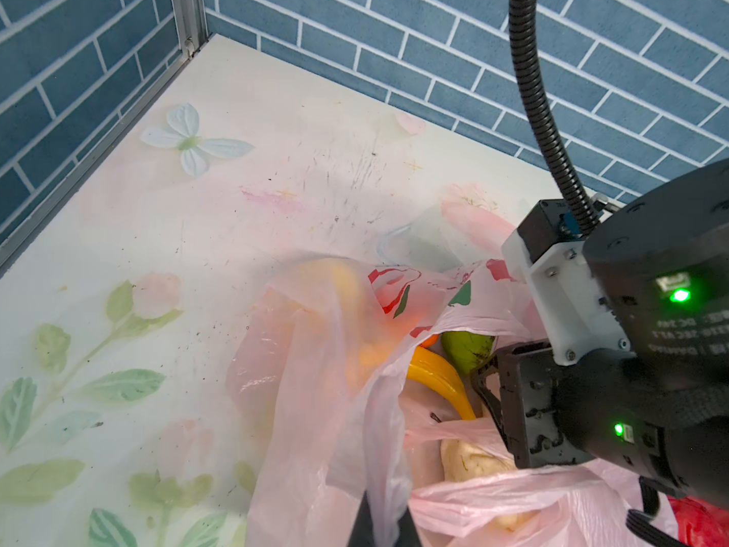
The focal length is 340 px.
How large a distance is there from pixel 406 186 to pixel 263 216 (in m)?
0.202

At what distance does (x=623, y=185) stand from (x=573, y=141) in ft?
0.469

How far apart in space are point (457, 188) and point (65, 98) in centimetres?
48.0

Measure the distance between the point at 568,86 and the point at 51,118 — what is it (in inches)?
26.36

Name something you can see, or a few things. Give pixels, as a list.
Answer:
- plastic bag (318, 393)
- orange-ish fruit (364, 349)
- cream bumpy fruit (471, 462)
- banana (438, 380)
- green fruit (469, 347)

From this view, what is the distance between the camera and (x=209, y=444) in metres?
0.271

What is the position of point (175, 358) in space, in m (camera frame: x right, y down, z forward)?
(-0.162, 0.070, 0.300)

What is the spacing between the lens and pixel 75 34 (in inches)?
15.73

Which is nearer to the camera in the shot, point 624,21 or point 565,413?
point 565,413

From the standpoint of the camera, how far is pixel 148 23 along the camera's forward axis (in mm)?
509

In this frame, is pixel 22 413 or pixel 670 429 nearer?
pixel 670 429

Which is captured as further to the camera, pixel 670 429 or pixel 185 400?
pixel 185 400

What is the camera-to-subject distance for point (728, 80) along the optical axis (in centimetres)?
48.9

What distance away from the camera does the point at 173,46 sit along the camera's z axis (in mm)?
570

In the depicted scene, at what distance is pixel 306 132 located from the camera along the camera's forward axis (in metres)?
0.498

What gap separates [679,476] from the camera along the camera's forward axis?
0.334 ft

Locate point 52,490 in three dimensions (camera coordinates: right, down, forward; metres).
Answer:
(-0.215, 0.140, 0.236)

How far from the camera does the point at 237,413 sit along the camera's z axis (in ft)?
0.944
